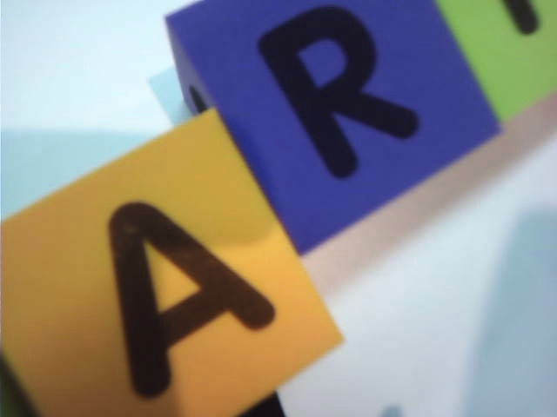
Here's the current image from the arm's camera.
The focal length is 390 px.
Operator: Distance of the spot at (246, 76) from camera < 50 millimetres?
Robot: nope
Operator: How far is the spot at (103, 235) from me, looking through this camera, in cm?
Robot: Depth: 6.5 centimetres.
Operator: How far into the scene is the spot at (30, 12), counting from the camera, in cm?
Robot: The depth is 11.2 centimetres.
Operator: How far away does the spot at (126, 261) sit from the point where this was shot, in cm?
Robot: The spot at (126, 261) sits about 6.6 centimetres away.
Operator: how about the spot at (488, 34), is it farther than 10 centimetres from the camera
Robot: nope
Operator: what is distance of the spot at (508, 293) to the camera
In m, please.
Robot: Approximately 0.137 metres.
